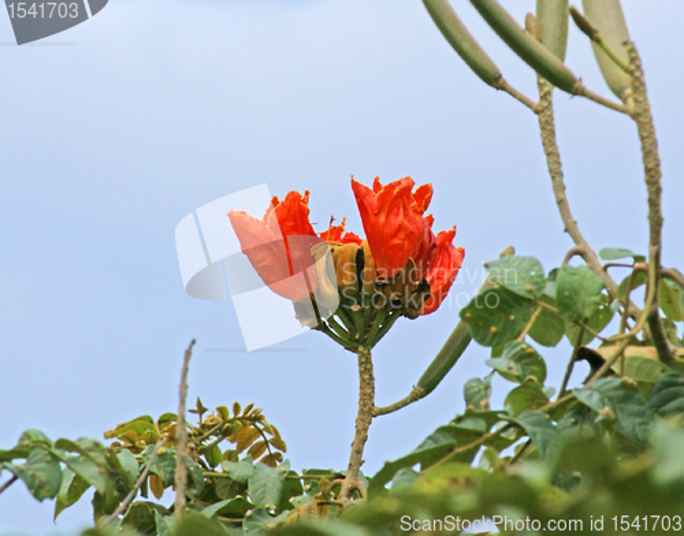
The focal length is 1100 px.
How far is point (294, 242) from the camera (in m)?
1.096
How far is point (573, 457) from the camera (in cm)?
60.1
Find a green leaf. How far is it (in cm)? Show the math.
Position in the image: (430, 453)
Endpoints: (368, 486), (497, 419)
Size in pixels = √((497 − 368)² + (486 − 419)²) = 145 px
True size ≈ 9.6 cm
Distance from the camera = focal length × true size / size in pixels = 1100 × 9.6 / 145 = 72.8 cm
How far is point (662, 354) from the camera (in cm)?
79.5
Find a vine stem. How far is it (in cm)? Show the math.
Position in the image: (651, 190)
Endpoints: (629, 43), (665, 360)
Size in pixels = √((665 − 629)² + (360 − 43)²) = 319 px
True size ≈ 22.0 cm
Distance from the camera = focal length × true size / size in pixels = 1100 × 22.0 / 319 = 75.9 cm
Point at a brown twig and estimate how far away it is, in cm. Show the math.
Position in the image: (181, 438)
Endpoints: (178, 520), (190, 341)
Size in pixels = √((190 − 178)² + (520 − 341)²) = 179 px
True size ≈ 11.5 cm
Distance from the camera = focal length × true size / size in pixels = 1100 × 11.5 / 179 = 70.7 cm
